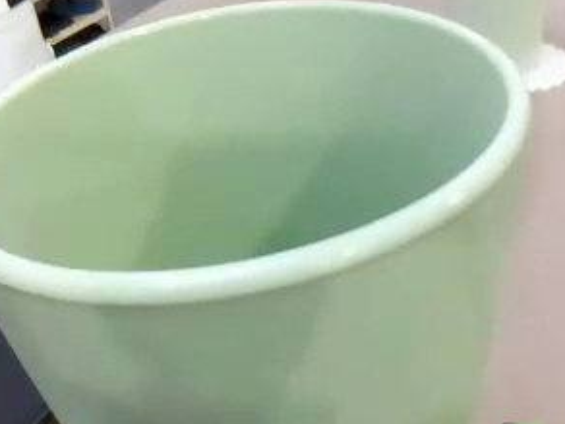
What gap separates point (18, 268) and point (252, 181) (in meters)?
0.07

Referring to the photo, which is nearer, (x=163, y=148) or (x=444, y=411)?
(x=444, y=411)

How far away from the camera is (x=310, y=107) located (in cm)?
12.4

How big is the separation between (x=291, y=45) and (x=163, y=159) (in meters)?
0.03

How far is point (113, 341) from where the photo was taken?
6.7cm

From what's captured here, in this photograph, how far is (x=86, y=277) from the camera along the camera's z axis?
64mm

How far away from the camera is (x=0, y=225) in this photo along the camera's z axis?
0.10 metres

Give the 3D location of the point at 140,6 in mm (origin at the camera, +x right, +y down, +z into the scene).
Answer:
(-789, -1145, 3758)

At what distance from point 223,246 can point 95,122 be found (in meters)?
0.04

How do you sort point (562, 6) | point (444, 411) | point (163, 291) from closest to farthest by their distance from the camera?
point (163, 291) → point (444, 411) → point (562, 6)

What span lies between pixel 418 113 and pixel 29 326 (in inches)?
2.72

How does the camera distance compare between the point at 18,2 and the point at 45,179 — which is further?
the point at 18,2

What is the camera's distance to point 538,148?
379 millimetres

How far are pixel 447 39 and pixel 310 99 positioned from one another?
0.097 ft

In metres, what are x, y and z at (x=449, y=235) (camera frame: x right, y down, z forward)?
(0.017, 0.002, 0.070)

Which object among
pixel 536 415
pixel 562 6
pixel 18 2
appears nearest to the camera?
pixel 536 415

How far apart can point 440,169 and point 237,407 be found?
2.19 inches

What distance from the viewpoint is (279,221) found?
5.34 inches

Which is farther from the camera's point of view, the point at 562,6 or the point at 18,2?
the point at 18,2

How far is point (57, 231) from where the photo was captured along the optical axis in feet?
0.37

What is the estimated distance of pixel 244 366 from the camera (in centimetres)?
6.8

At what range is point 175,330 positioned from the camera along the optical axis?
0.211 feet

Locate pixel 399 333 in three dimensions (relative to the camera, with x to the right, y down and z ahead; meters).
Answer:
(0.013, 0.013, 0.075)
